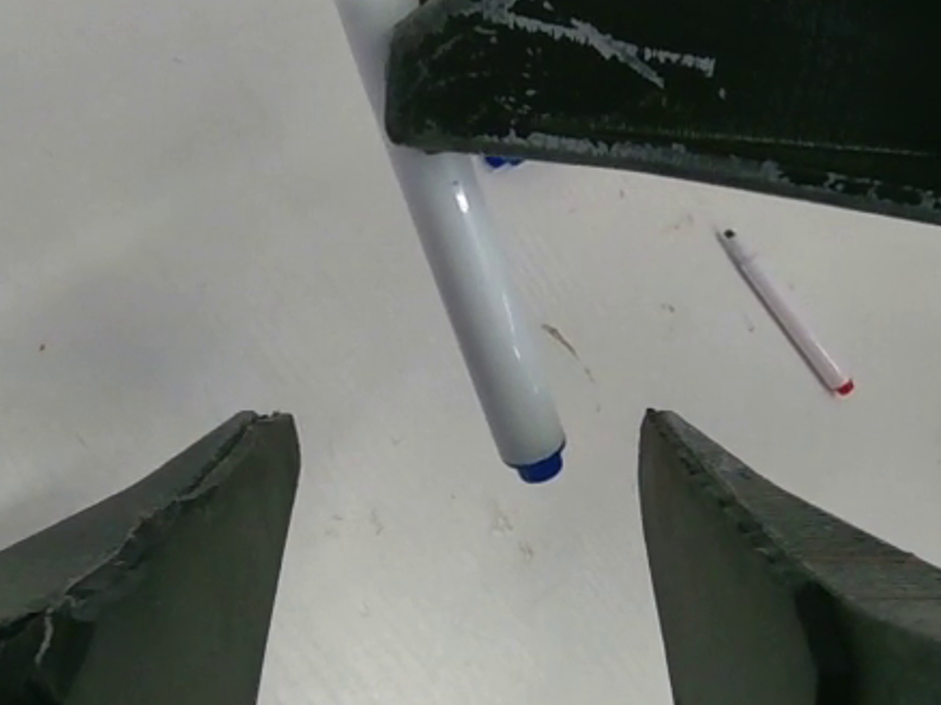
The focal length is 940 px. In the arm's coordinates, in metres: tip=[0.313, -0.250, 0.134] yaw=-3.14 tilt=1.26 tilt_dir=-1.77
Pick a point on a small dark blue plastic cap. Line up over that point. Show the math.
Small dark blue plastic cap: pixel (544, 467)
Going straight down, the gripper lands at: (236, 511)
Offset right in the picture ≈ -0.003 m
Offset up in the picture ≈ -0.010 m, ignoring height (the point only appears above the landing spot because of the viewpoint)
Picture right, in the arm's axes = (cos(yaw), sin(yaw)) = (cos(-3.14), sin(-3.14)) = (-1.000, -0.002)
Picture up, in the arm's axes = (-sin(yaw), cos(yaw)) = (0.002, -1.000)
Move = offset right × picture right + offset up × picture up = -0.003 × (-1.000, -0.002) + (-0.010) × (0.002, -1.000) = (0.003, 0.010) m
New position = tip + move = (0.313, -0.250) + (0.003, 0.010) = (0.316, -0.240) m
Length of the move = √(0.003² + 0.010²) = 0.010 m
Lined up before moving (within 0.02 m)? 0.010 < 0.02, so yes
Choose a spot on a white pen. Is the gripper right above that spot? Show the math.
White pen: pixel (742, 256)
Going straight down, the gripper lands at: (236, 511)
Offset right in the picture ≈ 0.198 m
Offset up in the picture ≈ 0.115 m
Picture right, in the arm's axes = (cos(yaw), sin(yaw)) = (cos(-3.14), sin(-3.14)) = (-1.000, -0.002)
Picture up, in the arm's axes = (-sin(yaw), cos(yaw)) = (0.002, -1.000)
Move = offset right × picture right + offset up × picture up = 0.198 × (-1.000, -0.002) + 0.115 × (0.002, -1.000) = (-0.198, -0.115) m
New position = tip + move = (0.313, -0.250) + (-0.198, -0.115) = (0.115, -0.365) m
Length of the move = √((-0.198)² + (-0.115)²) = 0.229 m
Lined up (within 0.02 m)? 0.229 ≥ 0.02, so no
